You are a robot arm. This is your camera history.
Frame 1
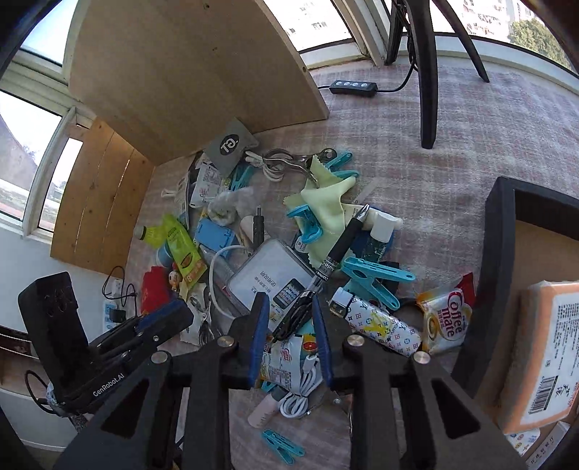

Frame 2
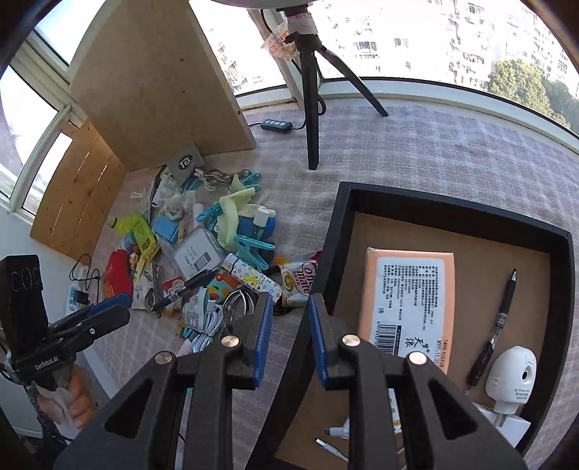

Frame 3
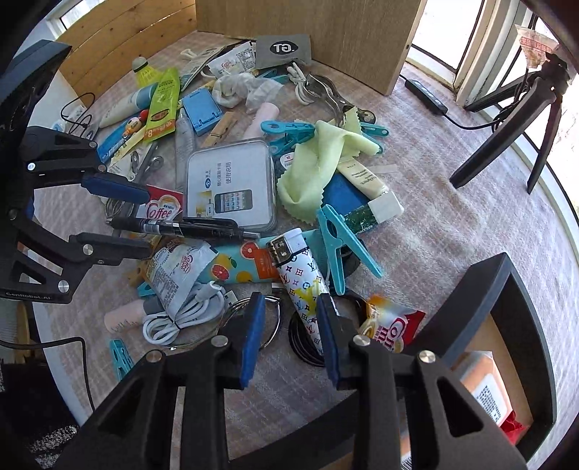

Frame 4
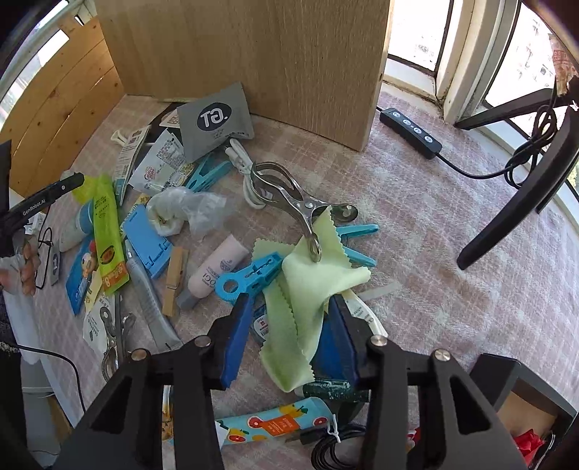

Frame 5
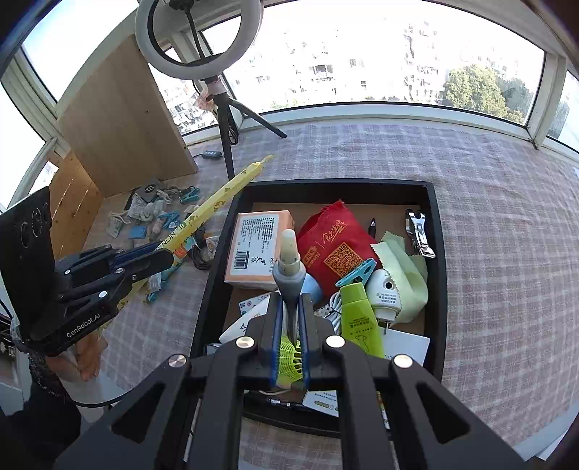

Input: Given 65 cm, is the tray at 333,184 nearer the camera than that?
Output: yes
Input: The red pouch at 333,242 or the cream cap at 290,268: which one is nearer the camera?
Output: the cream cap
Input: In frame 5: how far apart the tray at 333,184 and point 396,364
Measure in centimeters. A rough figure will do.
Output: 30 cm
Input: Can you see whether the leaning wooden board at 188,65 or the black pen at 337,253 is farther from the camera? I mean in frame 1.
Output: the leaning wooden board
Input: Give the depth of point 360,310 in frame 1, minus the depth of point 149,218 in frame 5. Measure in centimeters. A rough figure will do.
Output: -32 cm
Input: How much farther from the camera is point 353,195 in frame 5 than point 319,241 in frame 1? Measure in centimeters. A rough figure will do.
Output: 15 cm
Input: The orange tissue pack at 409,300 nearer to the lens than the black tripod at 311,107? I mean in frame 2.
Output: yes
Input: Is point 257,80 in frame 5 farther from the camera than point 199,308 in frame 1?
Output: yes
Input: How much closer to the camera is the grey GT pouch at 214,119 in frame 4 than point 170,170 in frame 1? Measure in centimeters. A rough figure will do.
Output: 29 cm
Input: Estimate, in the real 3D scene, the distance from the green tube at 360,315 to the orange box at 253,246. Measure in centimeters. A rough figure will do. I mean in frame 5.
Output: 17 cm
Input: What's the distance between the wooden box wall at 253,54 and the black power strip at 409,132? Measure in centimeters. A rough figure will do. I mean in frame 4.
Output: 16 cm
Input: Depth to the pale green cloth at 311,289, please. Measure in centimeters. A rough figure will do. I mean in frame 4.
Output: 12 cm
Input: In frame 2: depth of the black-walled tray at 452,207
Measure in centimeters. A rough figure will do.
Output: 18 cm
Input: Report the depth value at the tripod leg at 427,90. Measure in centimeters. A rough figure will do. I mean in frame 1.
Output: 13 cm
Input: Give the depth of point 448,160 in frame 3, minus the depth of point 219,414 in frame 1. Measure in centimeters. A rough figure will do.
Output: 13 cm
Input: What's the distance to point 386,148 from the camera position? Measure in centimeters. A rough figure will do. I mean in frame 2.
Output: 28 cm
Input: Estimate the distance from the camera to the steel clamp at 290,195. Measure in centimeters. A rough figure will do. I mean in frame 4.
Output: 15 cm
